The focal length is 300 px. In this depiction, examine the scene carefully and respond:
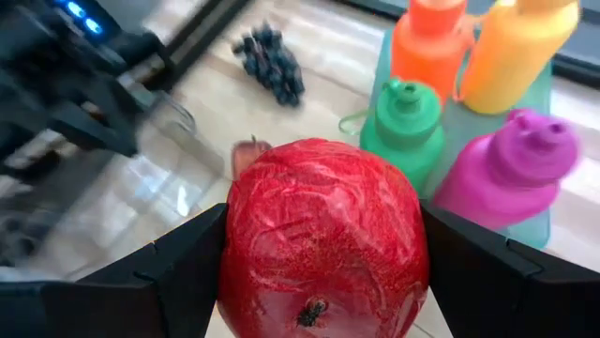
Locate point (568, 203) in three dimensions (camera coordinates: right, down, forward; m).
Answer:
(0.301, 0.039, 0.335)

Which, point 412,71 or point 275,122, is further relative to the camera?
point 275,122

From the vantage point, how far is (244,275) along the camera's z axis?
82mm

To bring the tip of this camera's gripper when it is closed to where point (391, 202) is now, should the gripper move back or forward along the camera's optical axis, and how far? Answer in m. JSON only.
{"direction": "back", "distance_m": 0.021}

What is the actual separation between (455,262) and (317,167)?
4.5 cm

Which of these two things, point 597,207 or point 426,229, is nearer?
point 426,229

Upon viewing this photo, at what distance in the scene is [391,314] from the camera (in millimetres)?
80

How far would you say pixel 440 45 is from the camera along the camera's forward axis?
0.284 meters

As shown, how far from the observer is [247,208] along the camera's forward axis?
8.8 cm

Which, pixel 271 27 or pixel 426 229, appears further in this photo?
pixel 271 27

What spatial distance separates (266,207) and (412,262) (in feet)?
0.142

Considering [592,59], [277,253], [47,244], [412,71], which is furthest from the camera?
[47,244]

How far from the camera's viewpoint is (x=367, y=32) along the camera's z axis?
482 mm

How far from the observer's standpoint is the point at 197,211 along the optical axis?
16.91 inches

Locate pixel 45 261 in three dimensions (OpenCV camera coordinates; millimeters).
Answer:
(-379, 139, 452)

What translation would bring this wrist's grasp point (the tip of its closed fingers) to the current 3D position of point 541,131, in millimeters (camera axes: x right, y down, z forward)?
(136, -41, 73)

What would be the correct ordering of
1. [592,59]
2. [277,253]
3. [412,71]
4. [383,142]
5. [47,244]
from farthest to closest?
1. [47,244]
2. [592,59]
3. [412,71]
4. [383,142]
5. [277,253]

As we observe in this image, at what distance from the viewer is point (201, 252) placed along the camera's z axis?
0.079m

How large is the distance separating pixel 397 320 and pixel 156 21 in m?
0.694

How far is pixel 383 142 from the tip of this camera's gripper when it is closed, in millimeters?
159

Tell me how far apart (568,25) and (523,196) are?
16.9 cm

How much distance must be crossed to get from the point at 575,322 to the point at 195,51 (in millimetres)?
587

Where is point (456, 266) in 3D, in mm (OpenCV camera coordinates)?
(42, 26, 81)

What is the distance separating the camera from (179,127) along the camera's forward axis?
493mm

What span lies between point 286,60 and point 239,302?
16.86 inches

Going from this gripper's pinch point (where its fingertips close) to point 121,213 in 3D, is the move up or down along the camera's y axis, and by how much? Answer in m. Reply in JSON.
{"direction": "down", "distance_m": 0.049}

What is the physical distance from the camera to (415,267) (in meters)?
0.084
